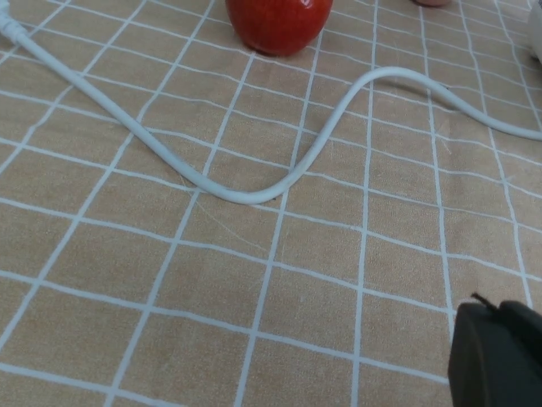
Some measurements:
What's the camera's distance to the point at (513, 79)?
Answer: Somewhere near 48.3 centimetres.
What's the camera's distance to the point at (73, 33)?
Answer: Somewhere near 34.6 centimetres.
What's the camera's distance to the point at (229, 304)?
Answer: Somewhere near 23.0 centimetres.
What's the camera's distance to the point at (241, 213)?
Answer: Somewhere near 27.1 centimetres.
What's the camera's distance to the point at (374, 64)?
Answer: Somewhere near 43.1 centimetres.
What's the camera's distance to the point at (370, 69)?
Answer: Somewhere near 42.4 centimetres.
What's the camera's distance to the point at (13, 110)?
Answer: Maybe 28.0 centimetres.
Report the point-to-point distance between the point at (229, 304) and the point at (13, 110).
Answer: About 16.0 centimetres.
